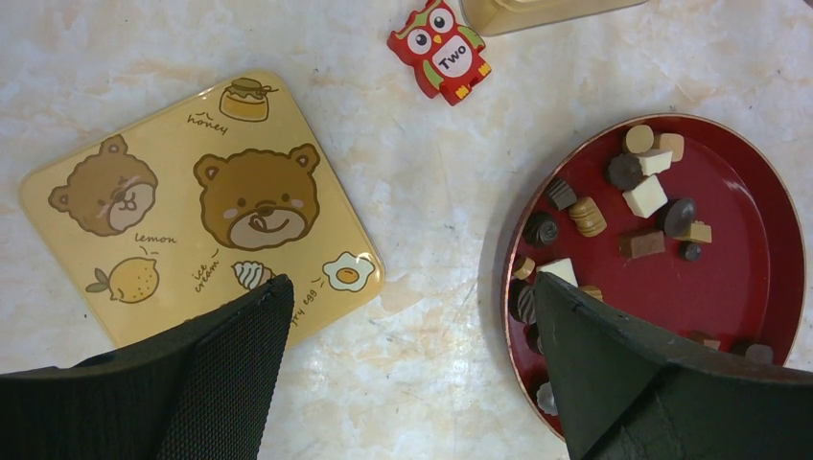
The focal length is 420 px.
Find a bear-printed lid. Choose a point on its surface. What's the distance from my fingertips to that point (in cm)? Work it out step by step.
Where the fingertips would meet: at (413, 284), depth ≈ 14.9 cm
Bear-printed lid: at (192, 201), depth ≈ 27.6 cm
Ahead = object depth - fingertip depth = 27.6 - 14.9 = 12.7 cm
Right of the fingertips ≈ -14.8 cm
Down from the fingertips ≈ -3.8 cm
Total distance = √(ahead² + right² + down²) = √(12.7² + (-14.8)² + (-3.8)²) = 19.9 cm
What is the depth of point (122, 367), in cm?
6.7
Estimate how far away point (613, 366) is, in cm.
9.0
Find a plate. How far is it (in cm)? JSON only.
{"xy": [757, 220], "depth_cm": 39.4}
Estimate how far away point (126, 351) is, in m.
0.080
